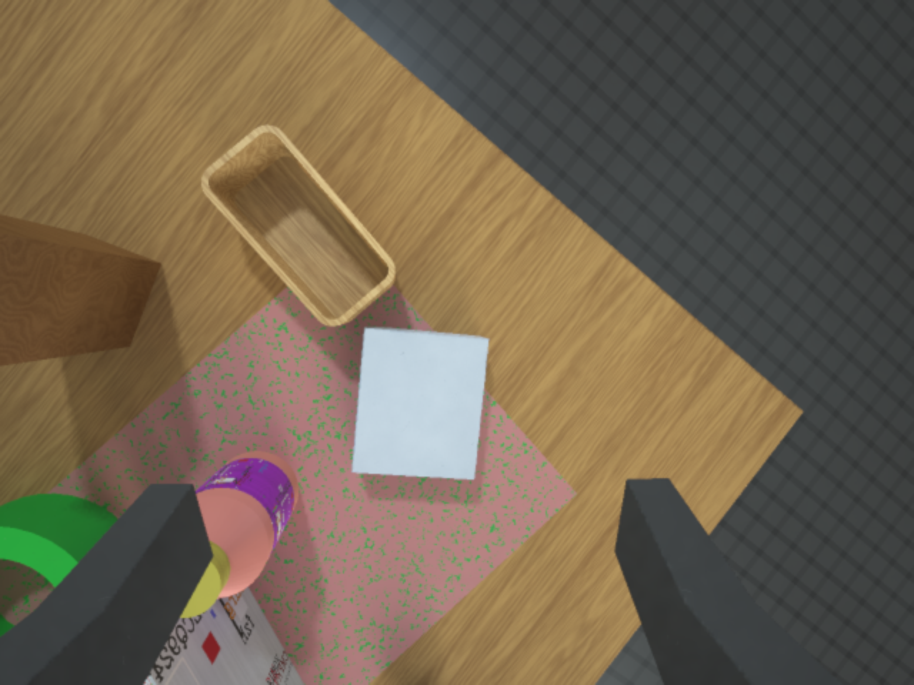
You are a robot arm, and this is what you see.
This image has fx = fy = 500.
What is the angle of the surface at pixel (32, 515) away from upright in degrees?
0
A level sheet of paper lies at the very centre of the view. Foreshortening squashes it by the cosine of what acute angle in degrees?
8
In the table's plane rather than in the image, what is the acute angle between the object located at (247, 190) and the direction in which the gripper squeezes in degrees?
50
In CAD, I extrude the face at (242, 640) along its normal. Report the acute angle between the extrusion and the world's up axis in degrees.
90
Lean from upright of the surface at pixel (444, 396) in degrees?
90
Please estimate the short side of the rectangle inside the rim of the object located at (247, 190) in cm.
4.7
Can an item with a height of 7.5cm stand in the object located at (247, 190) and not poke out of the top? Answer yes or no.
No.
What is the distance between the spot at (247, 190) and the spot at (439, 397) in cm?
17.7
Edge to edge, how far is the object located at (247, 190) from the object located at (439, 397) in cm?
0.9
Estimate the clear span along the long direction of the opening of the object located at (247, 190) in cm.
10.2
